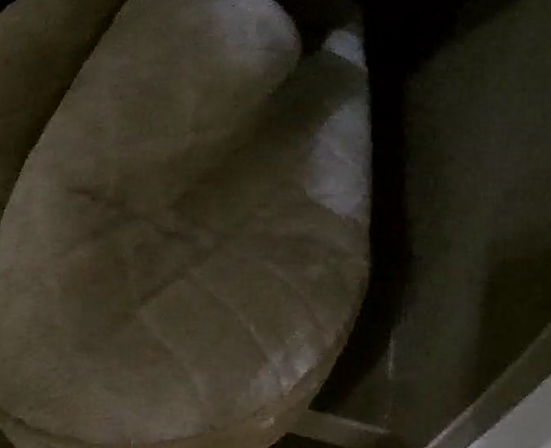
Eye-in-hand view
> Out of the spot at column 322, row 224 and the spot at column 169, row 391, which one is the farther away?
the spot at column 322, row 224
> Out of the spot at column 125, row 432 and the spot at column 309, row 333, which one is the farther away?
the spot at column 309, row 333
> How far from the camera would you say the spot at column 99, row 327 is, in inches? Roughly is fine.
4 in from the camera.
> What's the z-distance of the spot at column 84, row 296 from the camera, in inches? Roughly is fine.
Its depth is about 4 in.
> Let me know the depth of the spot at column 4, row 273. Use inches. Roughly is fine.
Close to 4 in.
